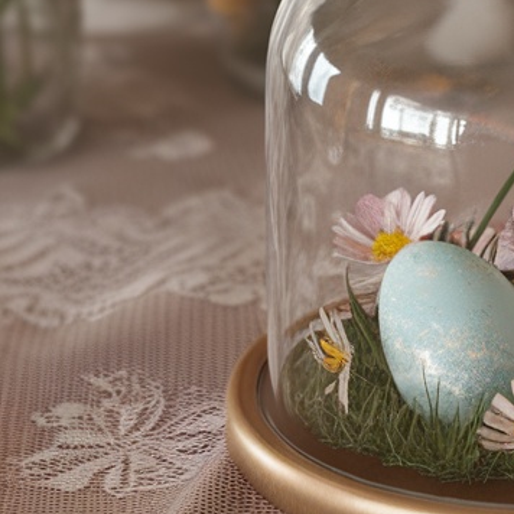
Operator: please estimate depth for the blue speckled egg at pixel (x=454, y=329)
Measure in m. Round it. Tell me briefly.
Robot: Looks like 0.90 metres.
